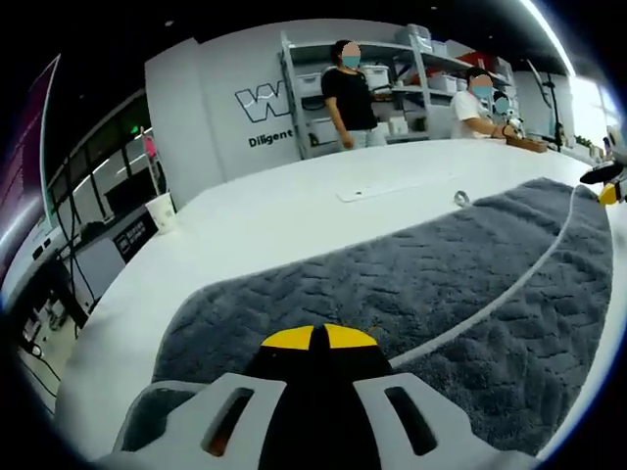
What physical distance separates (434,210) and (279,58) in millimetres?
2735

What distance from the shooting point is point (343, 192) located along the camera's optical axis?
357mm

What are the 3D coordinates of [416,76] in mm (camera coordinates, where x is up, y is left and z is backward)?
(2179, -1359, -2011)

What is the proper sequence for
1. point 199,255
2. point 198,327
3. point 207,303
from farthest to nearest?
1. point 199,255
2. point 207,303
3. point 198,327

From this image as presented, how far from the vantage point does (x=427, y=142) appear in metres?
0.846

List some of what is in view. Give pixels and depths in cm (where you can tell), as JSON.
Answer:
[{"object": "paper cup", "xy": [162, 209], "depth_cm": 37.7}, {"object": "grey towel", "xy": [441, 284], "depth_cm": 12.8}, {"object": "small metal ring", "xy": [460, 198]}, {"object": "white table", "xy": [274, 220], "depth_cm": 30.5}]

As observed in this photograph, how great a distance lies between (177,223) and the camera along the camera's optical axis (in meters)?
0.441

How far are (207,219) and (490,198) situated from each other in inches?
20.60

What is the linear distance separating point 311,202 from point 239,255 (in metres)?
0.158

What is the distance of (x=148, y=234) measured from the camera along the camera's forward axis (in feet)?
5.371

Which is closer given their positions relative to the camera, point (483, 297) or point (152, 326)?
point (483, 297)

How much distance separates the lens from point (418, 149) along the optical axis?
2.222ft

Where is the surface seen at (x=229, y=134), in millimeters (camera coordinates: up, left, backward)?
(1184, 1048, -2100)

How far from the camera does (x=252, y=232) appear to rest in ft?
0.940

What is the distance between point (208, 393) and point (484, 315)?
14.8 cm

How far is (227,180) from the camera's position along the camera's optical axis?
90.04 inches

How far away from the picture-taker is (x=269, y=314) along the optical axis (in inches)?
5.44

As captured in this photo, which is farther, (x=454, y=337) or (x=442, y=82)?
(x=442, y=82)
